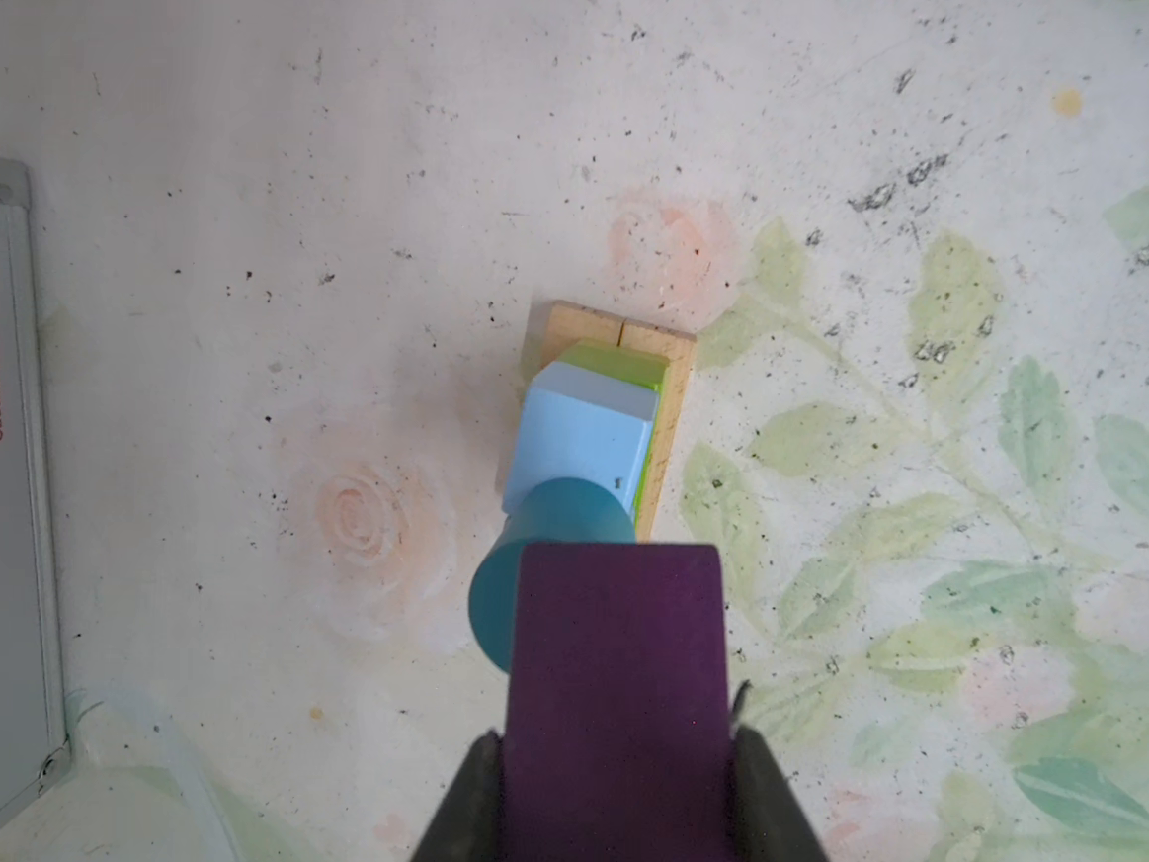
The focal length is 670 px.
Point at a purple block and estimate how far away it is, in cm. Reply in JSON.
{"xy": [617, 730], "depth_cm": 8.7}
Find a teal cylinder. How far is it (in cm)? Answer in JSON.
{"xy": [572, 511], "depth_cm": 13.7}
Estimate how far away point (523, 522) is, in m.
0.133
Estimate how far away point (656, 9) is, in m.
0.213
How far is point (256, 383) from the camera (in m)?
0.256
